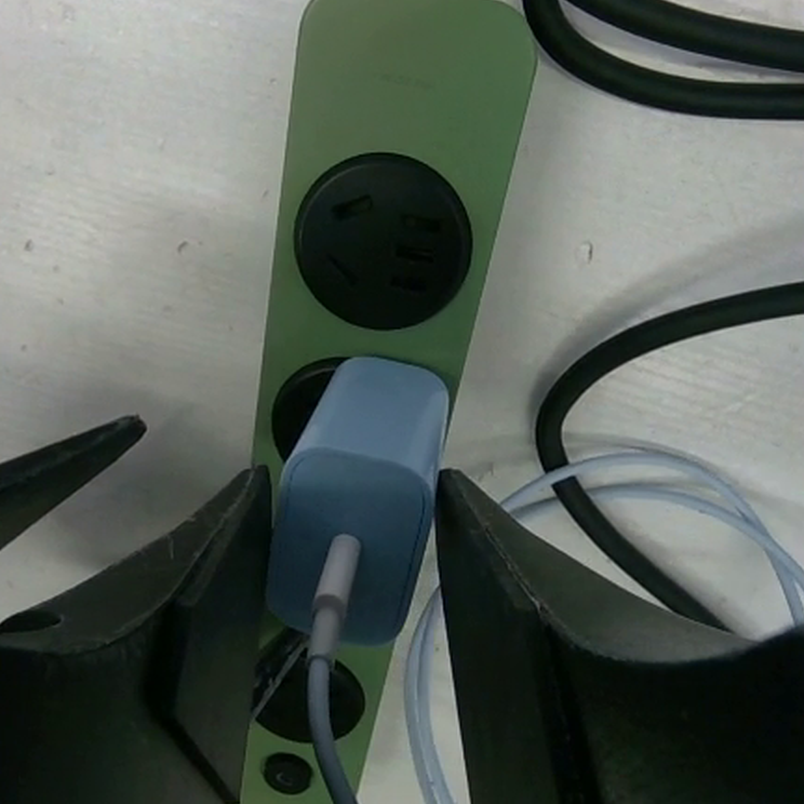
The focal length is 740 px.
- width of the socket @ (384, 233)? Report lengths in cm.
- about 3.6cm
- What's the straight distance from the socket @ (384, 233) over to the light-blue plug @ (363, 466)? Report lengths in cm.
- about 5.1cm
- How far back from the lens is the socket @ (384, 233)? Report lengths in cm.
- about 14.9cm
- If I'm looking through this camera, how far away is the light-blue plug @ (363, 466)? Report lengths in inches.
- about 4.9in
